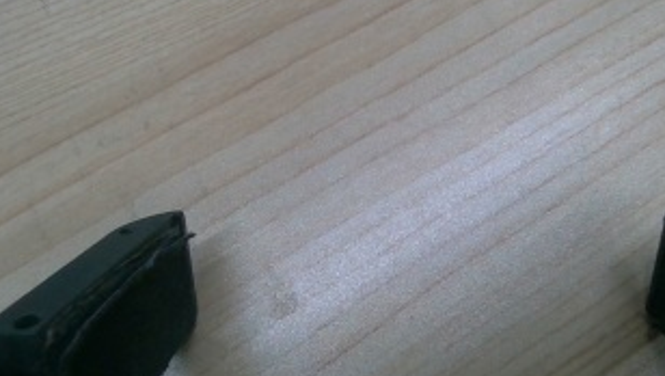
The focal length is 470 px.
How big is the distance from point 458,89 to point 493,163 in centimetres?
2.1

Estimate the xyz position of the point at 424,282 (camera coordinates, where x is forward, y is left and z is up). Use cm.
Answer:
(9.9, -2.0, -2.0)

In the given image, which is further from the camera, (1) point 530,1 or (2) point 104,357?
(1) point 530,1

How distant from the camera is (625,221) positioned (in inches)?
3.90

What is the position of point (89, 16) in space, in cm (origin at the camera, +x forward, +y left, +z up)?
(13.1, 6.4, 4.6)

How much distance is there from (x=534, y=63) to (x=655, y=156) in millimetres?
36

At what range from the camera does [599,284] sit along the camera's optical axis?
95mm

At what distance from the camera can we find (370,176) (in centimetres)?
10.8

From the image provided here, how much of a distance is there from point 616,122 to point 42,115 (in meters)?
0.140

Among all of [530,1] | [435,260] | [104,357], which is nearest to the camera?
[104,357]

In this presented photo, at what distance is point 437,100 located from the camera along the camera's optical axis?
0.372 feet

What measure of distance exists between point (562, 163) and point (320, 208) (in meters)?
0.057

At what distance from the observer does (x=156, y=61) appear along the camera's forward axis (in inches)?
4.89

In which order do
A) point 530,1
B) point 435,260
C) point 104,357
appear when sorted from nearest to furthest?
1. point 104,357
2. point 435,260
3. point 530,1

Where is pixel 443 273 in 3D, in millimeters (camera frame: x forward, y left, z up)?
(99, -24, -18)

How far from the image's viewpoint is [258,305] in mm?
101

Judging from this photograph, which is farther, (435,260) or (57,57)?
(57,57)

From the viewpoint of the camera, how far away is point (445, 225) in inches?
4.05

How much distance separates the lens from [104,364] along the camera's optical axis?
0.064m

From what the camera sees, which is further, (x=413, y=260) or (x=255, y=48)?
(x=255, y=48)

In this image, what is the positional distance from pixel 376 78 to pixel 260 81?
0.095 ft

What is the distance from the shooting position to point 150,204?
4.39 inches

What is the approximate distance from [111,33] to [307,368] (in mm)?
99
